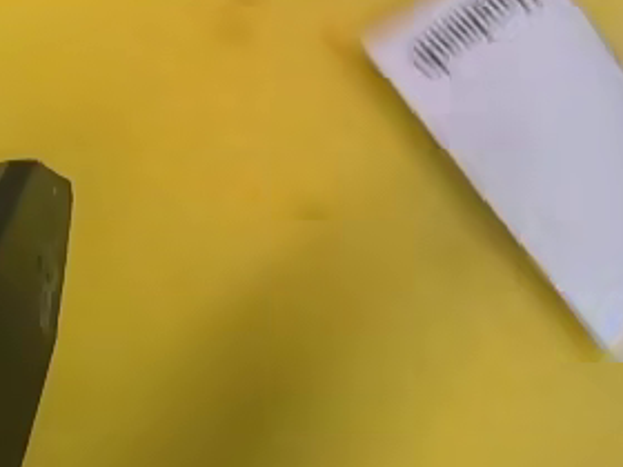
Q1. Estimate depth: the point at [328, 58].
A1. ~19.1 cm

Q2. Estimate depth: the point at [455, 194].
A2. ~19.7 cm

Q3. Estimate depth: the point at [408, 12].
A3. ~20.8 cm

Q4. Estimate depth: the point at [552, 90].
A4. ~21.6 cm

